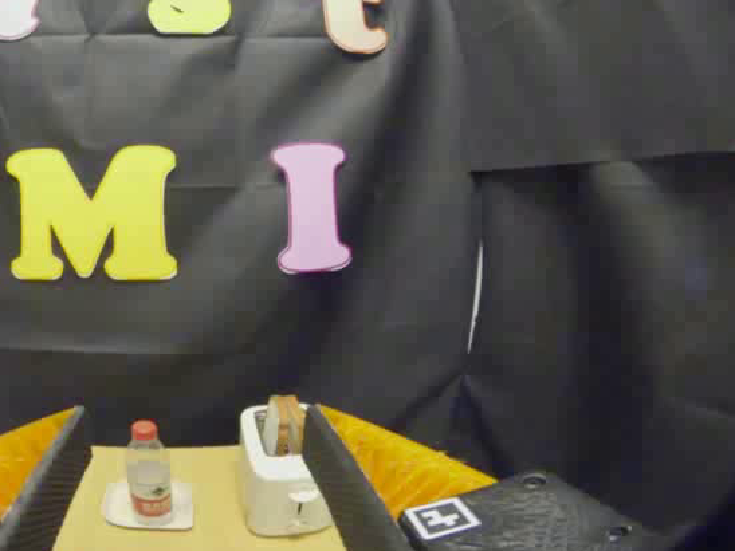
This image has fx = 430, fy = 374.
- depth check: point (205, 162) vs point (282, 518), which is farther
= point (205, 162)
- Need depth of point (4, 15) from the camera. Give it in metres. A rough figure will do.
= 0.54
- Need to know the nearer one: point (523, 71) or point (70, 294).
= point (70, 294)
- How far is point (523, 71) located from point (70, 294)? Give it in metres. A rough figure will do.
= 1.11
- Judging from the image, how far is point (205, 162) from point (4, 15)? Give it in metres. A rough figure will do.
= 0.67
